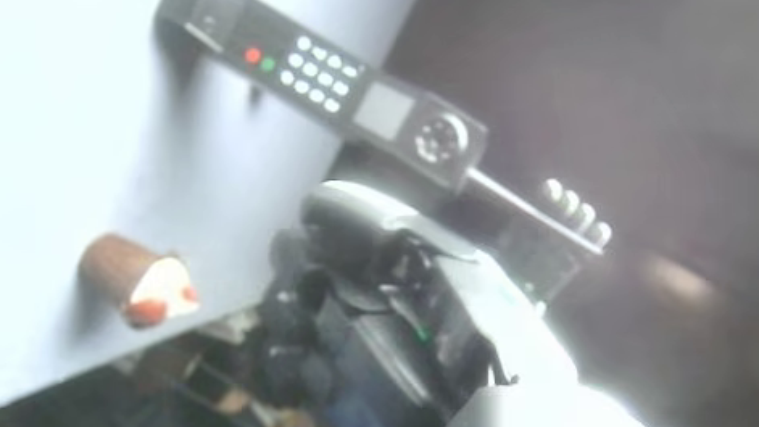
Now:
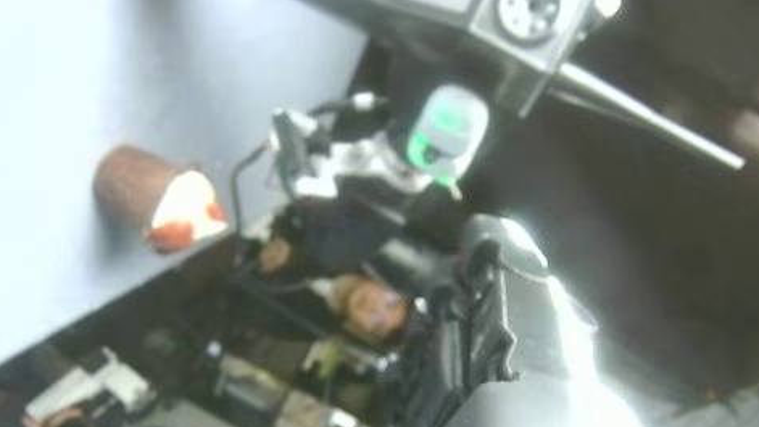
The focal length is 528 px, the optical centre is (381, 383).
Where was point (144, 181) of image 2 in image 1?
[127, 262]
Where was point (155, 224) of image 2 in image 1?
[133, 300]
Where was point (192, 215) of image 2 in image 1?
[168, 295]
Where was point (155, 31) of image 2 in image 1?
[154, 145]
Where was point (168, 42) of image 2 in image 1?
[164, 156]
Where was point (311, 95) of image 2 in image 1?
[283, 218]
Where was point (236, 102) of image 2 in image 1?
[216, 213]
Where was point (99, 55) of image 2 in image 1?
[104, 157]
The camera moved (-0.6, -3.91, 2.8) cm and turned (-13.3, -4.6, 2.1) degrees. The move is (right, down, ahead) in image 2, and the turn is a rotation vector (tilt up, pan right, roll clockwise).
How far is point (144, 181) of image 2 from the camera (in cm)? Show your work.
In image 1: (127, 262)
Lens distortion: small
Corrected for the turn = (127, 262) rotated by (13.3, 4.6, -2.1) degrees = (153, 140)
Shift in y = 140 - 181 = -41 px
Pixels from centre = 140 - 383 = -243 px
Depth = (focal length * move down - pixels from centre * move ahead) / shift = (528 * (-3.91) - (-243) * 2.8) / (-41) = (-2064.48 - (-680.4)) / (-41) = -1384.08 / (-41) = 33.8 cm
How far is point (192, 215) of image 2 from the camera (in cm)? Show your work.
In image 1: (168, 295)
Lens distortion: small
Corrected for the turn = (168, 295) rotated by (13.3, 4.6, -2.1) degrees = (198, 174)
Shift in y = 174 - 215 = -41 px
Pixels from centre = 174 - 383 = -209 px
Depth = (focal length * move down - pixels from centre * move ahead) / shift = (528 * (-3.91) - (-209) * 2.8) / (-41) = (-2064.48 - (-585.2)) / (-41) = -1479.28 / (-41) = 36.1 cm
